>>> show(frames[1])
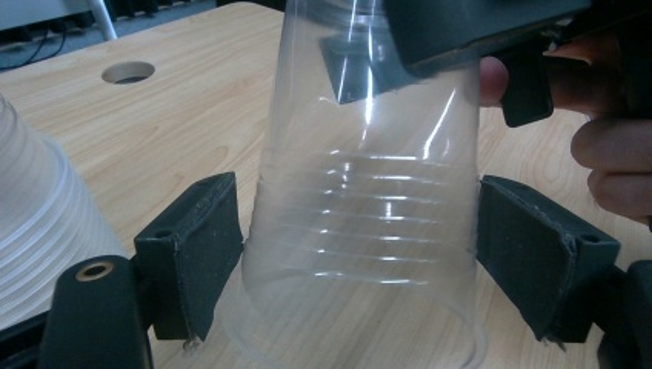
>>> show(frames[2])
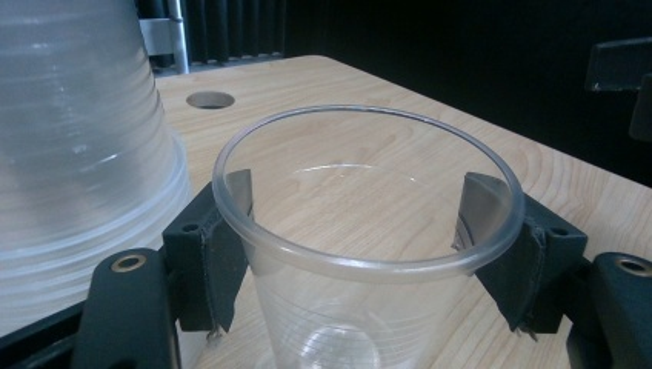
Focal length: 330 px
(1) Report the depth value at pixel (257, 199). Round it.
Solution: ~11 cm
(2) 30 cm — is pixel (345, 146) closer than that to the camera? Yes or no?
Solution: Yes
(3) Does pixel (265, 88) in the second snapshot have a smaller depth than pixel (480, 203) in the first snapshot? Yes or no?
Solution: No
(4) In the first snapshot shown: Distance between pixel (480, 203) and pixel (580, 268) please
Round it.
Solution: ~3 cm
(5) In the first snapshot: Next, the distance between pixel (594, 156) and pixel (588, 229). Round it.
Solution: ~7 cm
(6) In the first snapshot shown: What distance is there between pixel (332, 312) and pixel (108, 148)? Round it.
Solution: ~21 cm
